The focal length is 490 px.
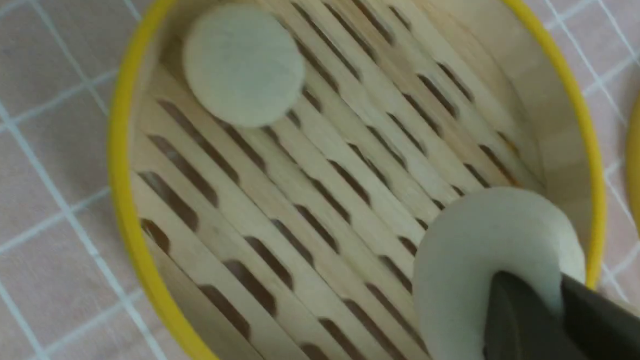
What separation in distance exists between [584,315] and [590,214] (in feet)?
0.588

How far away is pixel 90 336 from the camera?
0.234m

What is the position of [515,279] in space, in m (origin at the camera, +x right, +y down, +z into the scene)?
(0.042, 0.021, 0.104)

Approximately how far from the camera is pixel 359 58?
272mm

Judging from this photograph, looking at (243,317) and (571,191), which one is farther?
(571,191)

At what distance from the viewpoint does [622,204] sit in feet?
1.073

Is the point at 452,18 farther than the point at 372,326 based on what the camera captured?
Yes

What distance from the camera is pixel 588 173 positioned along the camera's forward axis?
248 mm

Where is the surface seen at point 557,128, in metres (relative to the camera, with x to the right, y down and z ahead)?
(0.131, -0.029, 0.270)

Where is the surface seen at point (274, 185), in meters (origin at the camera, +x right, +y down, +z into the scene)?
(-0.023, 0.003, 0.244)

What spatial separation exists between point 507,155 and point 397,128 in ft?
0.224

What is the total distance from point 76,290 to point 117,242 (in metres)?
0.028

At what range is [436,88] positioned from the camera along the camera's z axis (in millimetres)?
282

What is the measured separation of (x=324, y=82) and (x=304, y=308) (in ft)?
0.384

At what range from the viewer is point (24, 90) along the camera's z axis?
0.824 ft

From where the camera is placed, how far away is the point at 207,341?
21.8cm

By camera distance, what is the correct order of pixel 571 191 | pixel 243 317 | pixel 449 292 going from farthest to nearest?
pixel 571 191, pixel 243 317, pixel 449 292

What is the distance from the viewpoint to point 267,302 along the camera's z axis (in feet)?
0.763

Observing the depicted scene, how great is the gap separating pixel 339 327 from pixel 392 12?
0.586 ft

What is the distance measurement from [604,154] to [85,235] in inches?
12.68

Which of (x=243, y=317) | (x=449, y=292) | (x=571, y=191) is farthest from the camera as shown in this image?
(x=571, y=191)

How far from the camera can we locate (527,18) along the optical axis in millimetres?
271

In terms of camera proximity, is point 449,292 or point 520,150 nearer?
point 449,292
